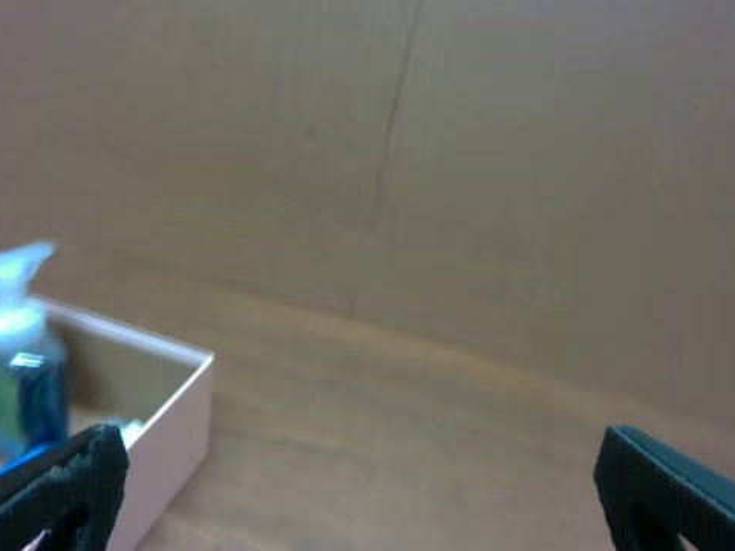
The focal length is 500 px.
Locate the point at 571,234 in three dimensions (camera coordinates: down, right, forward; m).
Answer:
(-0.050, 0.251, 0.615)

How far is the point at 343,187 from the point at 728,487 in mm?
603

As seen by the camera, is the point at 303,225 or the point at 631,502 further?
the point at 303,225

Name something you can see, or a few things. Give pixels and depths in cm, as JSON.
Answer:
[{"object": "brown cardboard wall", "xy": [483, 153], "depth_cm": 60.1}, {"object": "container", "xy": [167, 421], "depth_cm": 34.2}, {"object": "spray bottle", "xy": [14, 368], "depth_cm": 34.9}]

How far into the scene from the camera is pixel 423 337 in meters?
0.71

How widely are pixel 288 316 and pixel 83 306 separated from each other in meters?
0.26

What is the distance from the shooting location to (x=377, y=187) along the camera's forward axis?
2.102ft

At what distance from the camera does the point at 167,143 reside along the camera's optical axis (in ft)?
2.21

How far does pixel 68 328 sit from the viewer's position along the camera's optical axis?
1.395ft

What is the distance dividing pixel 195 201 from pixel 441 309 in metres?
0.38

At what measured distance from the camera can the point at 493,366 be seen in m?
0.68

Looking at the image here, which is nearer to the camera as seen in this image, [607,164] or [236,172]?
[607,164]

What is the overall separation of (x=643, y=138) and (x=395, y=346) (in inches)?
15.18

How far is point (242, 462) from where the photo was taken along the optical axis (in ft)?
1.44

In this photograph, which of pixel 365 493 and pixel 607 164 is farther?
pixel 607 164

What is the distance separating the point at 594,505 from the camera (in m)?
0.48

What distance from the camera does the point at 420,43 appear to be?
1.869ft

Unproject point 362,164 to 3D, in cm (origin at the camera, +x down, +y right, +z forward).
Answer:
(-14.2, -0.7, 63.4)
